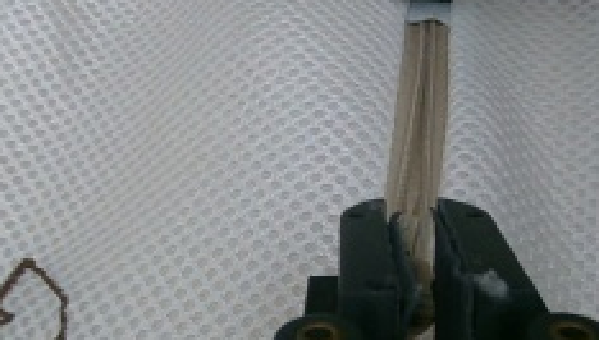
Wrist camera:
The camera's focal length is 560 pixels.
the zipper tape @ <418, 108> camera range = 16 cm
viewer distance to point <170, 103> = 18 cm
the zipper tape @ <418, 108> → point <195, 175> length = 7 cm
point <334, 106> / point <1, 16> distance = 12 cm
distance between point <193, 292> and point <170, 103> = 6 cm
point <144, 259>-point <323, 331> closer to camera = point <323, 331>
depth at point <195, 175> = 16 cm
